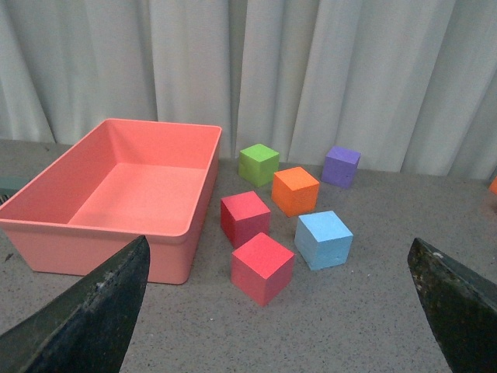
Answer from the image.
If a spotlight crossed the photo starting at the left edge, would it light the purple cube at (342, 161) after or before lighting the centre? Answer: After
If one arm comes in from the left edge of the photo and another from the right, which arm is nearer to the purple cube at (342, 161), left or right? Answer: Right
